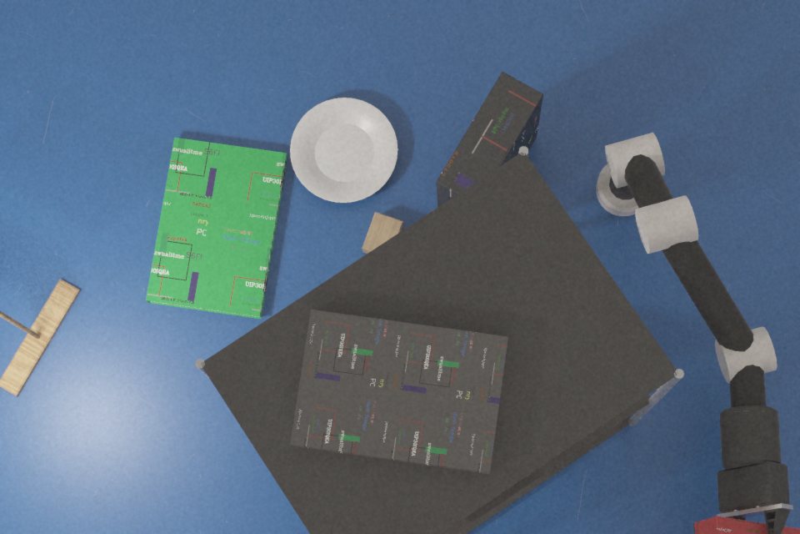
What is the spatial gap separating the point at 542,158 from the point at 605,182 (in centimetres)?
9.6

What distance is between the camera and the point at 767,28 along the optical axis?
245.6 centimetres

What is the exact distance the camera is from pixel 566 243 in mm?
1882

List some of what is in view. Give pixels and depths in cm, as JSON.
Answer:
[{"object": "plate", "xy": [343, 150], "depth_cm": 244.2}, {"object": "book", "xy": [217, 228], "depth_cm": 241.3}]

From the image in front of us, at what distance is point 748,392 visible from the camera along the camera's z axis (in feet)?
7.233

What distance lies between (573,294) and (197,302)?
2.245 ft

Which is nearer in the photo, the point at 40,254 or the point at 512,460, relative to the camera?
the point at 512,460

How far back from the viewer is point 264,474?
2.374 meters

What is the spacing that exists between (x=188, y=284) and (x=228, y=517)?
1.003ft

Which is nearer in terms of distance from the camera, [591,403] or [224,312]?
[591,403]

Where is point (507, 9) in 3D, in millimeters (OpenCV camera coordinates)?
(144, -345, 2473)

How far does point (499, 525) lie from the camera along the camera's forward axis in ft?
7.717

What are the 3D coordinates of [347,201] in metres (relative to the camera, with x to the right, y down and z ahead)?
(-0.068, -0.086, 2.414)

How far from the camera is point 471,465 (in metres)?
1.823

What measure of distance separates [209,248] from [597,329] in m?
0.710

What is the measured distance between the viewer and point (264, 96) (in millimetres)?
2463

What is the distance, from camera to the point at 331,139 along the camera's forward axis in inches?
96.26
